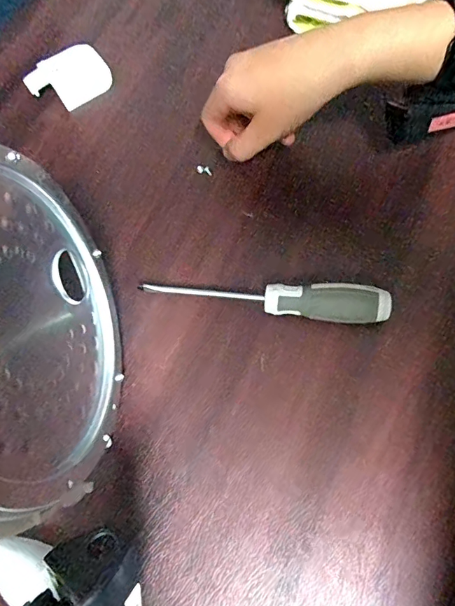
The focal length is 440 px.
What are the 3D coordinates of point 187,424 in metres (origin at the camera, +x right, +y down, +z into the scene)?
(-0.028, 0.085, 0.309)

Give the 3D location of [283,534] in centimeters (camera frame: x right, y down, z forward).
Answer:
(3.5, 14.6, 27.9)

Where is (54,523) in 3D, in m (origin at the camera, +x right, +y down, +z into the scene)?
(-0.110, 0.141, 0.283)

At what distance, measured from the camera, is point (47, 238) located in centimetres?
27.1

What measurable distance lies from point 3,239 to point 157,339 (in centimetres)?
13.9

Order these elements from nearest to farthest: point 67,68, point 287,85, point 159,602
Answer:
point 159,602, point 287,85, point 67,68

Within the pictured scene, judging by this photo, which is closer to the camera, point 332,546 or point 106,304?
point 332,546

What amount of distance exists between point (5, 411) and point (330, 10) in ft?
1.554

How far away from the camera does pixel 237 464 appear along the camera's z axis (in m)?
0.297

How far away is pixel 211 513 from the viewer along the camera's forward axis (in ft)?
0.941

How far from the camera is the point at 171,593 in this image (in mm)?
271

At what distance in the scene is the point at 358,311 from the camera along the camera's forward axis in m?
0.315

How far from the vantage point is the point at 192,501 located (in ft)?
0.952

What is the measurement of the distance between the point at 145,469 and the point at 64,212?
0.180 meters

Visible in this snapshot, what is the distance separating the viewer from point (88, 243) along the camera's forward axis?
12.18 inches

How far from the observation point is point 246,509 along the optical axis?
0.286m

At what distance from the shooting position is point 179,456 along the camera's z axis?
0.301 meters

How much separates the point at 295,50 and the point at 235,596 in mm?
358

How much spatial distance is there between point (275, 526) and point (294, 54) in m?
0.315

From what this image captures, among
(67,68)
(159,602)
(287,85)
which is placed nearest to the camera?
(159,602)

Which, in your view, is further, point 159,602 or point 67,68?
point 67,68

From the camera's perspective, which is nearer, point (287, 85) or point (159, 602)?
point (159, 602)

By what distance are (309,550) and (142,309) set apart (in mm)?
204
